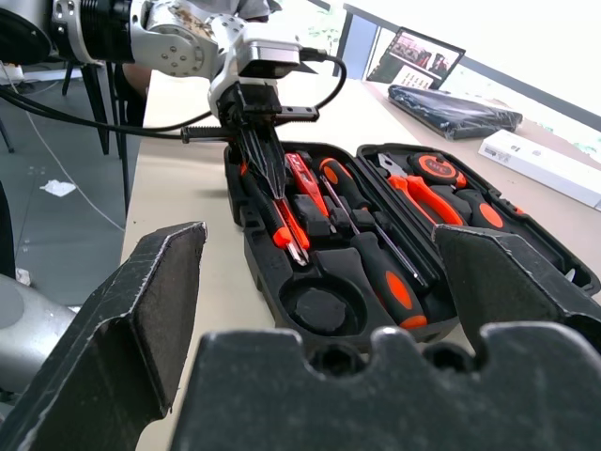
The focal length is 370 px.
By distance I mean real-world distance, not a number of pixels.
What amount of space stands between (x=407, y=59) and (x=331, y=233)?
0.91 m

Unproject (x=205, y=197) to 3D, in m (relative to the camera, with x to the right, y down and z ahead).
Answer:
(-0.083, -0.024, 0.335)

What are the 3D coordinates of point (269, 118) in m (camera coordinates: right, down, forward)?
(-0.023, -0.090, 0.319)

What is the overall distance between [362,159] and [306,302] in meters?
0.20

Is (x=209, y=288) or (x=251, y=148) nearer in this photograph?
(x=209, y=288)

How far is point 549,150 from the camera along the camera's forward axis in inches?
22.92

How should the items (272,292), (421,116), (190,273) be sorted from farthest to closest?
(421,116)
(272,292)
(190,273)

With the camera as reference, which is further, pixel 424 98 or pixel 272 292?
pixel 424 98

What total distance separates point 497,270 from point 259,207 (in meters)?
0.24

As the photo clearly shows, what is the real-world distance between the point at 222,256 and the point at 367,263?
0.363 feet

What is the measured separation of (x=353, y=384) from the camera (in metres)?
0.04

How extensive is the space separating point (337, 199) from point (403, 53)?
0.89 m

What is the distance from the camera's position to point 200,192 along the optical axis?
1.115 feet

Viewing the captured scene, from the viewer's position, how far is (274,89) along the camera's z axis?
12.54 inches

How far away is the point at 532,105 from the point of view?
86.8 centimetres

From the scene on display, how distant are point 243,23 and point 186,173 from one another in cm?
14.6

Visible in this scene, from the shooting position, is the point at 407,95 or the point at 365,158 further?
the point at 407,95

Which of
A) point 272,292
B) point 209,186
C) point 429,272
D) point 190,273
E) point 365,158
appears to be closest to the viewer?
point 190,273

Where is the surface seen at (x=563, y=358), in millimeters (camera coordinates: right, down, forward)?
(33, 17, 46)

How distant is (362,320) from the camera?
24.0cm

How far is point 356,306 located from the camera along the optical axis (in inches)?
9.86

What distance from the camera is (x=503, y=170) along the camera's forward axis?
541 mm

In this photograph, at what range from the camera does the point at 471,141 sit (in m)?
0.62
